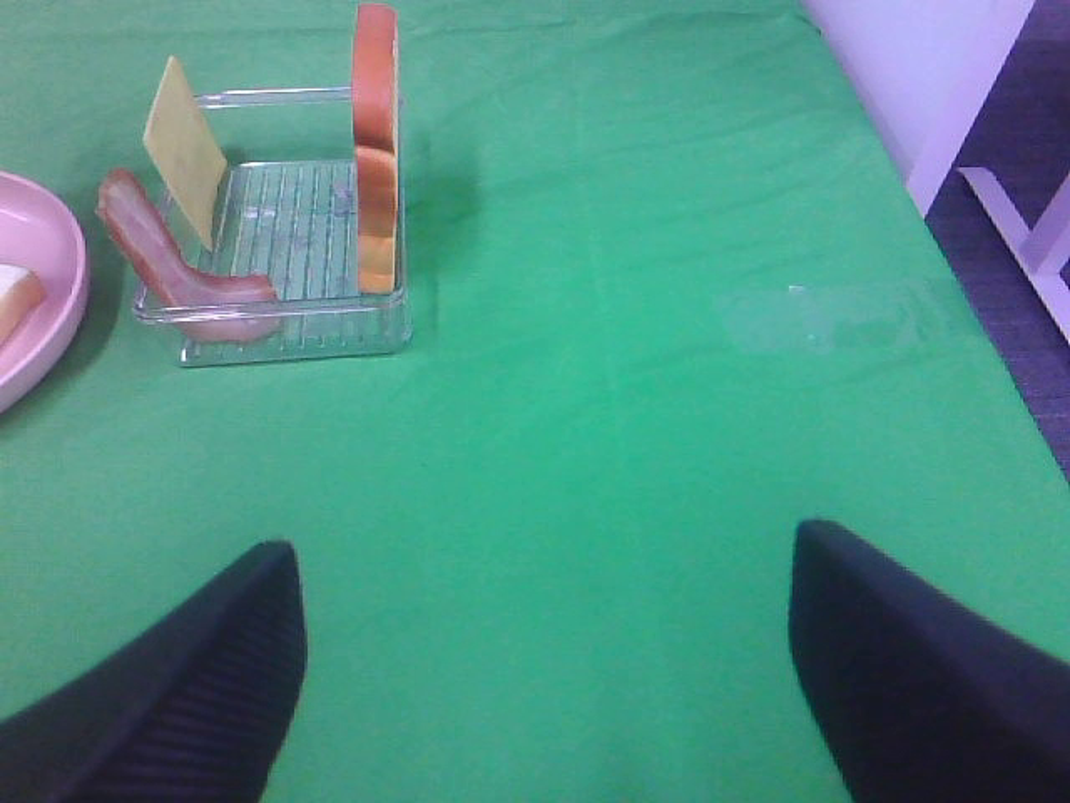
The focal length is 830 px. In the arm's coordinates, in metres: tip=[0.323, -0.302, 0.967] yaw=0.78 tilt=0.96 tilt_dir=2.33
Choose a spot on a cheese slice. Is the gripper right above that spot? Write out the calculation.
Cheese slice: pixel (20, 285)
Going straight down, the gripper lands: below the picture
Error right in the picture ≈ -0.260 m
Error up in the picture ≈ 0.252 m
Picture right, in the arm's axes = (cos(yaw), sin(yaw)) = (cos(0.78), sin(0.78)) = (0.711, 0.703)
Picture up, in the arm's axes = (-sin(yaw), cos(yaw)) = (-0.703, 0.711)
Move = error right × picture right + error up × picture up = -0.260 × (0.711, 0.703) + 0.252 × (-0.703, 0.711) = (-0.362, -0.004) m
Goal = tip + move = (0.323, -0.302) + (-0.362, -0.004) = (-0.039, -0.306) m
Length of the move = √((-0.362)² + (-0.004)²) = 0.362 m
Lined up (within 0.02 m)? 0.362 ≥ 0.02, so no
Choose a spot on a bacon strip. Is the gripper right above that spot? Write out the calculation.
Bacon strip: pixel (127, 213)
Going straight down, the gripper lands: below the picture
Error right in the picture ≈ -0.187 m
Error up in the picture ≈ 0.254 m
Picture right, in the arm's axes = (cos(yaw), sin(yaw)) = (cos(0.78), sin(0.78)) = (0.711, 0.703)
Picture up, in the arm's axes = (-sin(yaw), cos(yaw)) = (-0.703, 0.711)
Move = error right × picture right + error up × picture up = -0.187 × (0.711, 0.703) + 0.254 × (-0.703, 0.711) = (-0.312, 0.049) m
Goal = tip + move = (0.323, -0.302) + (-0.312, 0.049) = (0.011, -0.253) m
Length of the move = √((-0.312)² + 0.049²) = 0.316 m
Lined up (within 0.02 m)? 0.316 ≥ 0.02, so no
